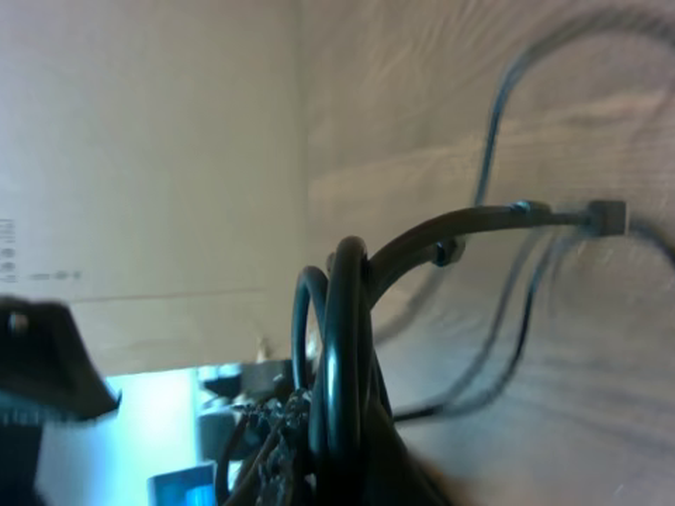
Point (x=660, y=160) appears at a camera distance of 243 mm.
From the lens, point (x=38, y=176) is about 808 mm away.
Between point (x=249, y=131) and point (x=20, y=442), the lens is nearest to point (x=20, y=442).
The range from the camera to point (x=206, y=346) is 907 mm.
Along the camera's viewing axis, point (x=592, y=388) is 295 mm out.
